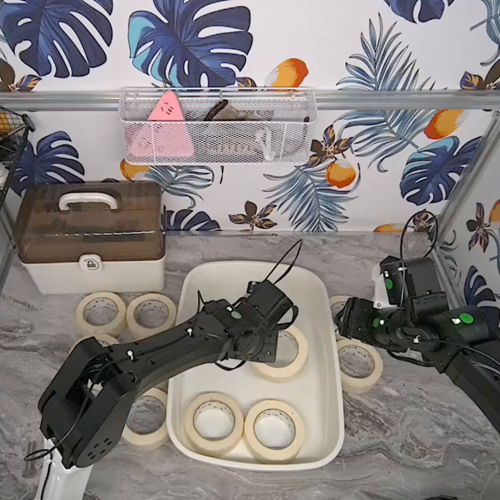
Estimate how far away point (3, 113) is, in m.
0.955
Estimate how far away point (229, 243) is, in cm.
121.3
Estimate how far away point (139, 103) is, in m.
0.939
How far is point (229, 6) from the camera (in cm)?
82.2
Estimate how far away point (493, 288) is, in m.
1.030
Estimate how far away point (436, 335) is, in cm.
53.9
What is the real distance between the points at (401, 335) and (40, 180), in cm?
92.1
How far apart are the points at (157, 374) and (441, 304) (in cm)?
38.6
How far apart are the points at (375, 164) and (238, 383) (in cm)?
63.2
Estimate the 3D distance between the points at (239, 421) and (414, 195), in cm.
76.0
